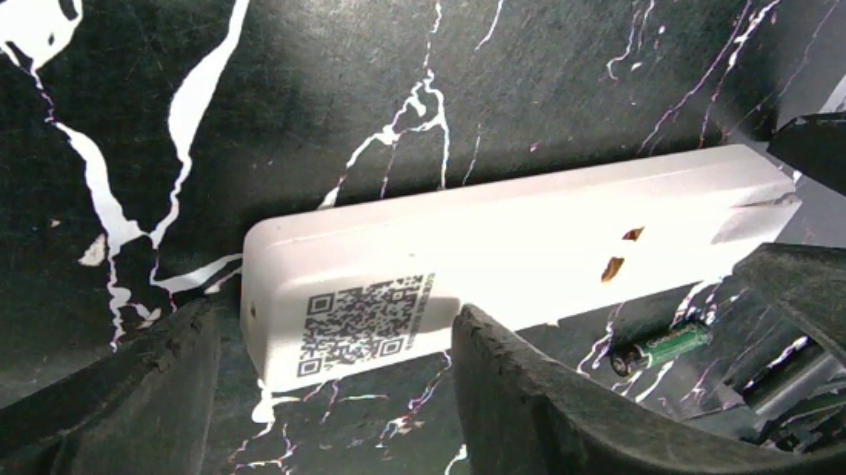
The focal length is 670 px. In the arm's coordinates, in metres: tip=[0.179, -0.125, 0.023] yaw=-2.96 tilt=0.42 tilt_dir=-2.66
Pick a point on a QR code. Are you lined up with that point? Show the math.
QR code: at (360, 320)
Where the gripper would land: (331, 309)
Gap right in the picture ~ 0.001 m
Gap up in the picture ~ 0.008 m
Picture right, in the arm's axes = (cos(yaw), sin(yaw)) = (cos(-2.96), sin(-2.96)) = (-0.984, -0.181)
Picture up, in the arm's axes = (-sin(yaw), cos(yaw)) = (0.181, -0.984)
Move = gap right * picture right + gap up * picture up = 0.001 * (-0.984, -0.181) + 0.008 * (0.181, -0.984) = (0.000, -0.008) m
New position = tip + move = (0.179, -0.125) + (0.000, -0.008) = (0.179, -0.133) m
Distance to move = sqrt(0.000**2 + (-0.008)**2) = 0.008 m
Lined up (within 0.02 m)? 0.008 < 0.02, so yes
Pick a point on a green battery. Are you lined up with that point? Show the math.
Green battery: at (663, 348)
Where the gripper would land: (331, 309)
Gap right in the picture ~ 0.139 m
Gap up in the picture ~ -0.092 m
Picture right, in the arm's axes = (cos(yaw), sin(yaw)) = (cos(-2.96), sin(-2.96)) = (-0.984, -0.181)
Picture up, in the arm's axes = (-sin(yaw), cos(yaw)) = (0.181, -0.984)
Move = gap right * picture right + gap up * picture up = 0.139 * (-0.984, -0.181) + (-0.092) * (0.181, -0.984) = (-0.153, 0.065) m
New position = tip + move = (0.179, -0.125) + (-0.153, 0.065) = (0.026, -0.060) m
Distance to move = sqrt((-0.153)**2 + 0.065**2) = 0.166 m
Lined up (within 0.02 m)? 0.166 >= 0.02, so no
